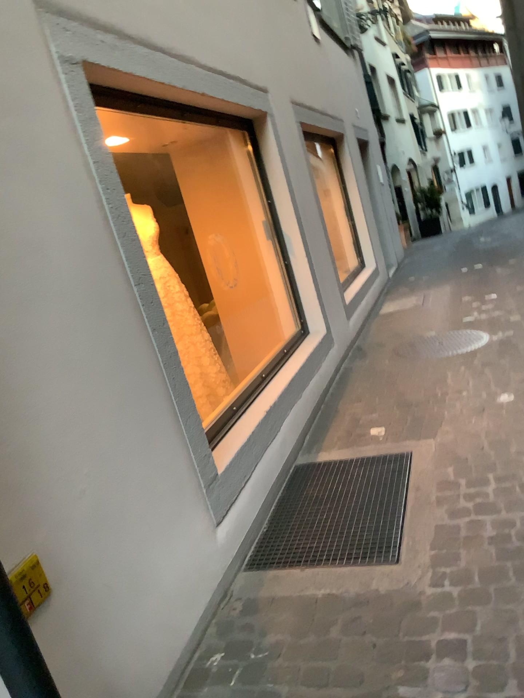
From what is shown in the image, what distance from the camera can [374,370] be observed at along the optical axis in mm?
4254

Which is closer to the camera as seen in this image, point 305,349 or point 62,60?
point 62,60

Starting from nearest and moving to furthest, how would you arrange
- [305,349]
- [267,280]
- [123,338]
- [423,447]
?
[123,338] → [423,447] → [305,349] → [267,280]

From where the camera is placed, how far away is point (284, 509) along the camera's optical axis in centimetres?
277

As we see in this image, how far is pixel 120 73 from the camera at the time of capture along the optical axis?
95.3 inches

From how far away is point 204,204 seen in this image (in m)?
4.50

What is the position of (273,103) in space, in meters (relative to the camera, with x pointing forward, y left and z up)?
(4.52, -0.10, 1.84)

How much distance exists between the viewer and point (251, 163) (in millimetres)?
4395

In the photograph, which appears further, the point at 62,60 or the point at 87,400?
the point at 62,60

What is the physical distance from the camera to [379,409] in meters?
3.57

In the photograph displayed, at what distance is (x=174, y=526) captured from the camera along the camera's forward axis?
2.02 metres

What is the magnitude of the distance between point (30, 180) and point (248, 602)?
1.65 m

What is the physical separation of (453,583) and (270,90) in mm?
3816

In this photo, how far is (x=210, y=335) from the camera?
429cm

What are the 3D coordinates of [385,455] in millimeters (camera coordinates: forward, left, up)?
(2979, -635, -583)

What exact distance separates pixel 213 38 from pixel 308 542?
2964mm

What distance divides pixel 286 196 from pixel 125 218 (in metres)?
2.50

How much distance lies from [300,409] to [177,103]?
1.88 m

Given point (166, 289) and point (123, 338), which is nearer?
point (123, 338)

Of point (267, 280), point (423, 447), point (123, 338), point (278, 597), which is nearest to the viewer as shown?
point (123, 338)

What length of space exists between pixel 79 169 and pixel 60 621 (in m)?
1.39

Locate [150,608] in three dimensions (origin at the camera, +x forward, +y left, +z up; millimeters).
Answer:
(1801, 341, -825)

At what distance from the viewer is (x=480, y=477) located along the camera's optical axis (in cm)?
250
